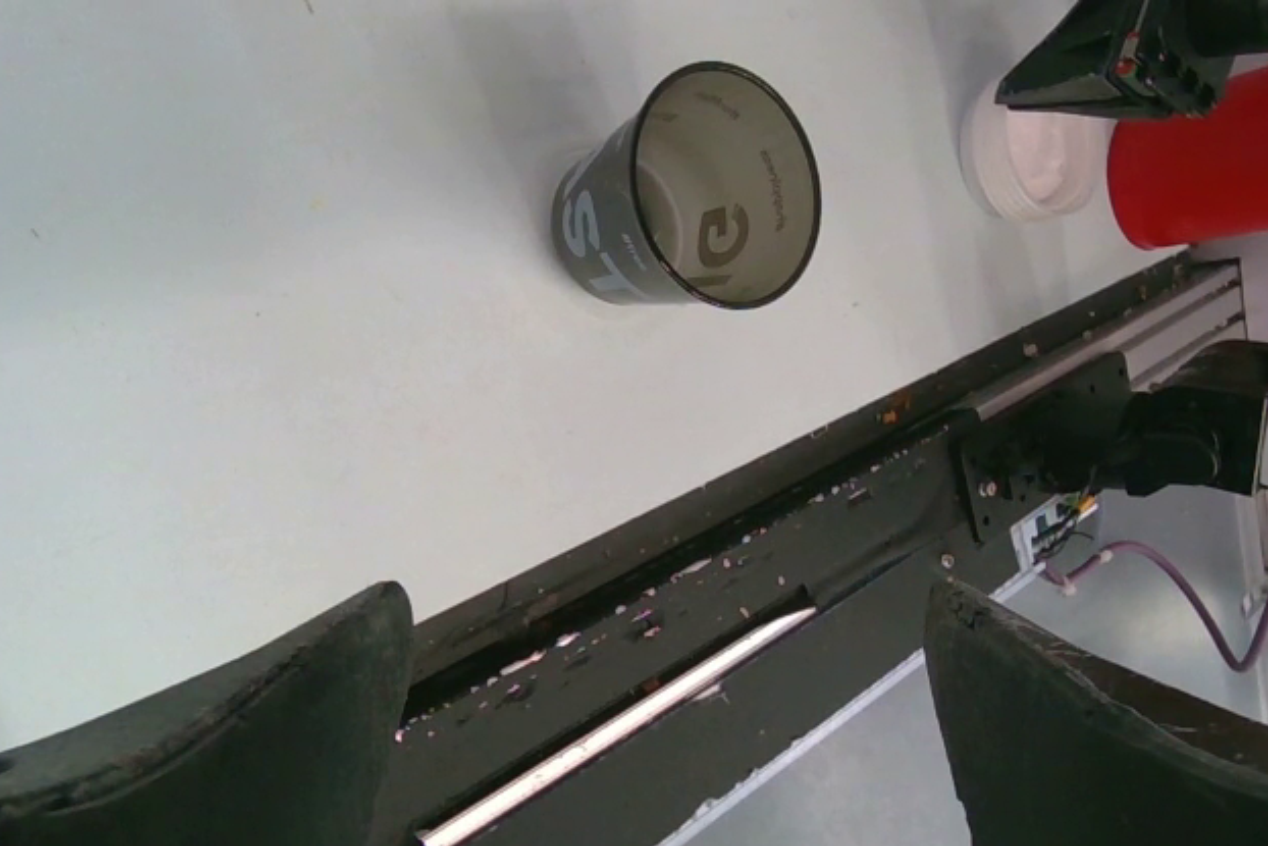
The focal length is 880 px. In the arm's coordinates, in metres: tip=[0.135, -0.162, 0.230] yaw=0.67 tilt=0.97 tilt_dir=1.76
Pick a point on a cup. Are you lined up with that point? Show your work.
Cup: pixel (685, 208)
Where the gripper would land if lowered straight down: (336, 510)
Offset right in the picture: about 0.149 m
Offset up in the picture: about 0.130 m
Picture right, in the arm's axes = (cos(yaw), sin(yaw)) = (cos(0.67), sin(0.67)) = (0.784, 0.621)
Picture up, in the arm's axes = (-sin(yaw), cos(yaw)) = (-0.621, 0.784)
Move = offset right * picture right + offset up * picture up = 0.149 * (0.784, 0.621) + 0.130 * (-0.621, 0.784) = (0.036, 0.194) m
New position = tip + move = (0.135, -0.162) + (0.036, 0.194) = (0.171, 0.032) m
Distance to move = sqrt(0.036^2 + 0.194^2) = 0.197 m
Lined up (within 0.02 m)? 0.197 >= 0.02, so no
